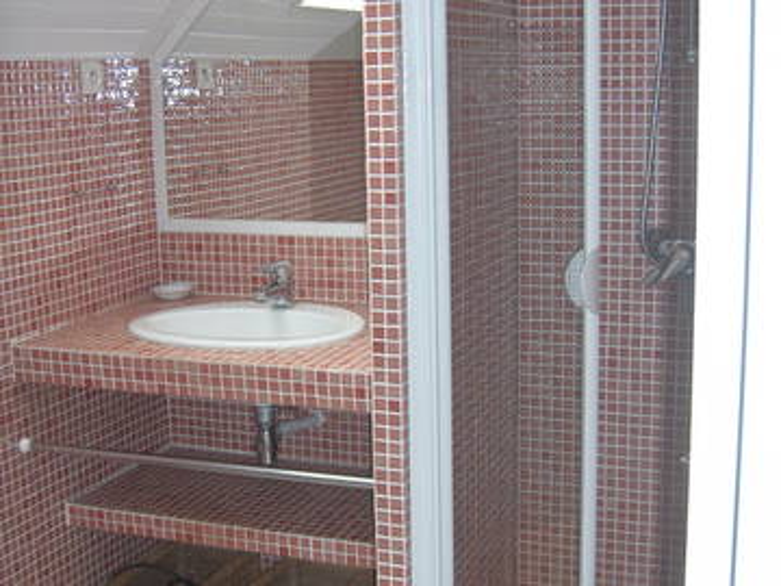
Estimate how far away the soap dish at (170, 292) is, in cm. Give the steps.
Edge pixels: (152, 294), (193, 288)
Real size ≈ 10.5 cm
Size in the image = √((193 − 152)² + (294 − 288)²) = 41 px
Focal length ≈ 1170 px
Depth = focal length × real size ÷ size in the image = 1170 × 10.5 ÷ 41 = 299.6 cm
